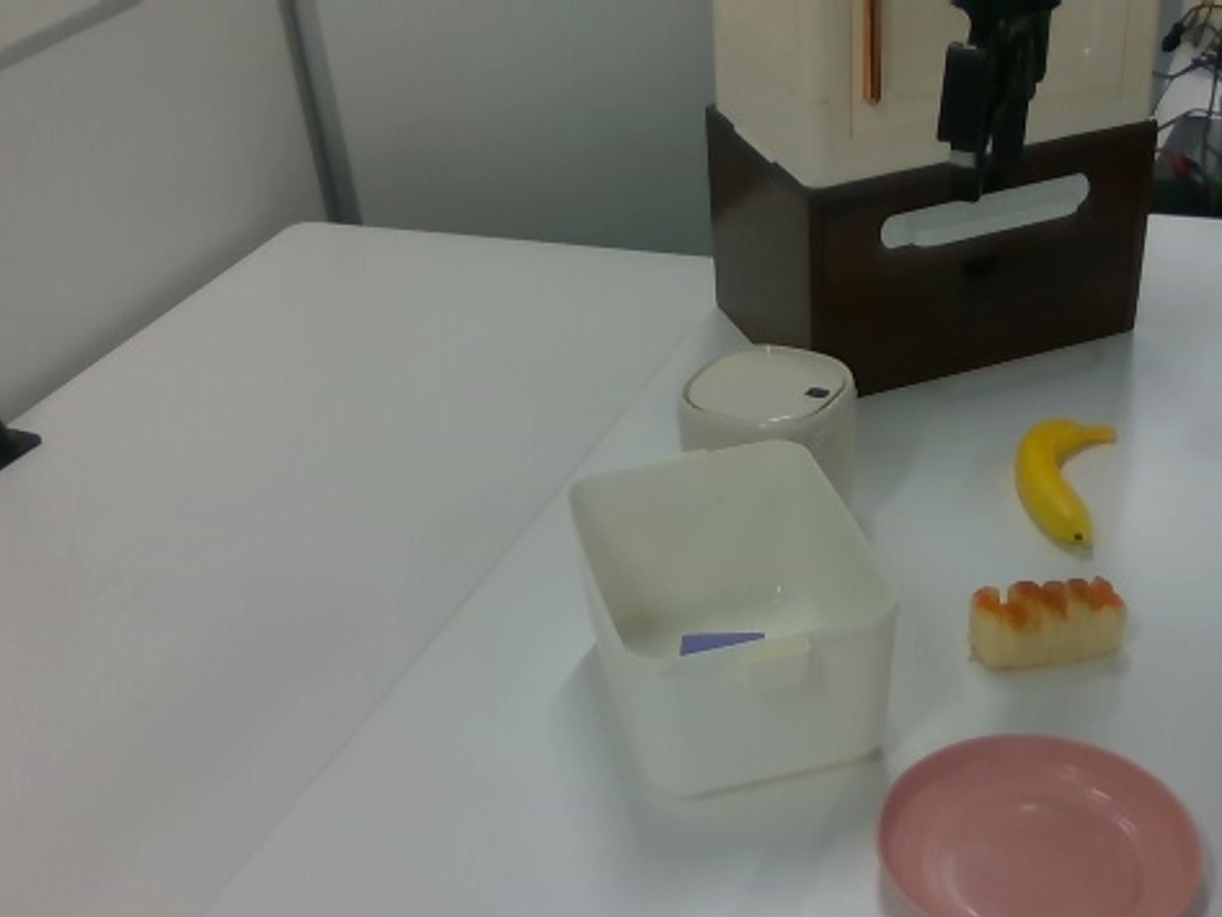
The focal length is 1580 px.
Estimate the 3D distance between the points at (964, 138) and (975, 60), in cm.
4.7
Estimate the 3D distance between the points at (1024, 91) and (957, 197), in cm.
10.1
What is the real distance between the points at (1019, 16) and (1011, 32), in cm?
2.7
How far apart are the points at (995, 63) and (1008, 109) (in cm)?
9.9
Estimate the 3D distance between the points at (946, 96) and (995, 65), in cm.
4.2
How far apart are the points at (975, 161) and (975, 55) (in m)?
0.075
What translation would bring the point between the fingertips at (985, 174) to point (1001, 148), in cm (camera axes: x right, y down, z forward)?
1.7, -2.7, 3.1
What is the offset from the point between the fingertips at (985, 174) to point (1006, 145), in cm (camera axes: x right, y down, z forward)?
2.0, -2.8, 2.8
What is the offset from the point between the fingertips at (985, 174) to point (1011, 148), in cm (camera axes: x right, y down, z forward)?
2.3, -2.6, 2.7
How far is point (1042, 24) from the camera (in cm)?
106.5
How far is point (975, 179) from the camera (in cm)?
103.6
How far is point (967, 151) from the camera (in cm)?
102.0
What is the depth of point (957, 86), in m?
0.988
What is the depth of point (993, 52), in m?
0.994
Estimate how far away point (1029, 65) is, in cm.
104.8
